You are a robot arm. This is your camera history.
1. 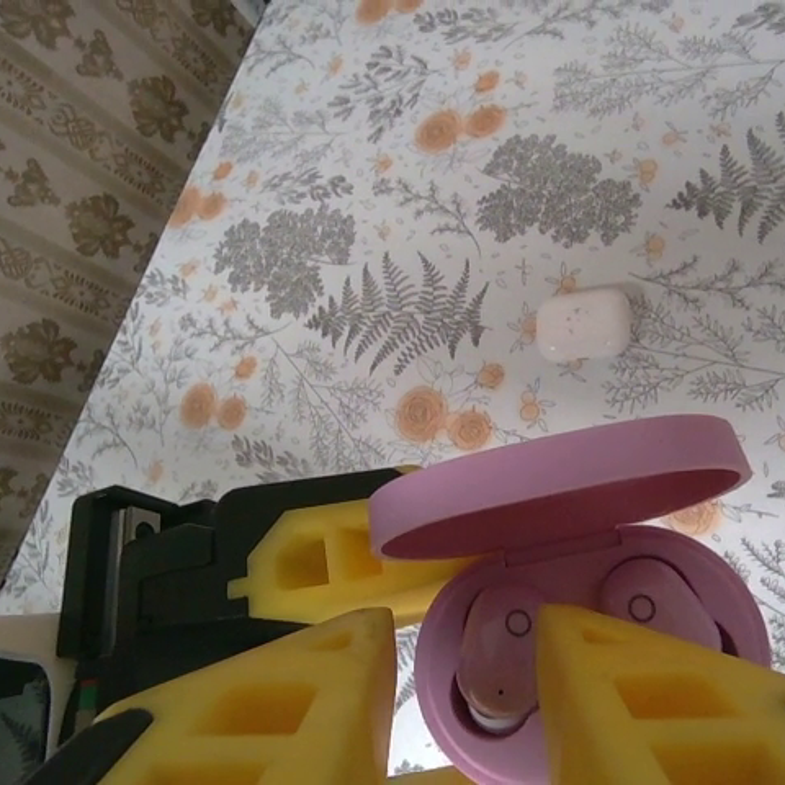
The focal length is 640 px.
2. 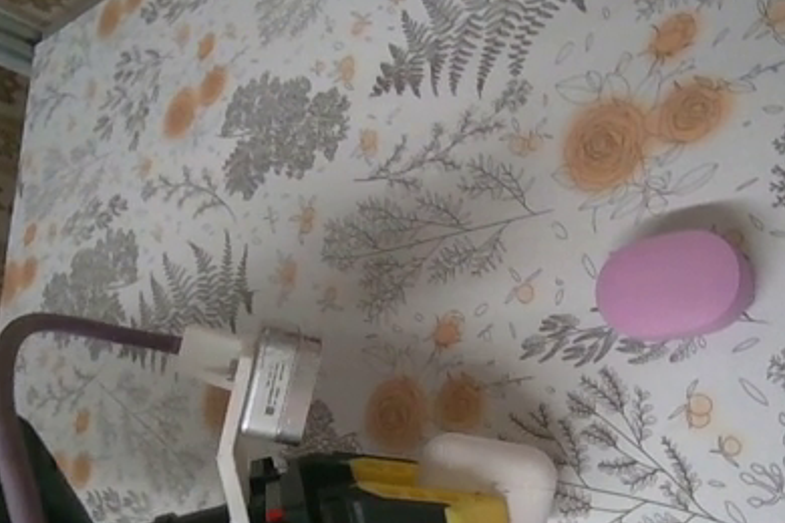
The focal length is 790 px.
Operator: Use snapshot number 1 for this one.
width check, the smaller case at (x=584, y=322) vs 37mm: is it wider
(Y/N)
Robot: Y
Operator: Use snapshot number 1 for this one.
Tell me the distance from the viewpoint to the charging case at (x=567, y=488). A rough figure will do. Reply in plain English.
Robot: Looking through the camera, the charging case at (x=567, y=488) is about 83mm away.
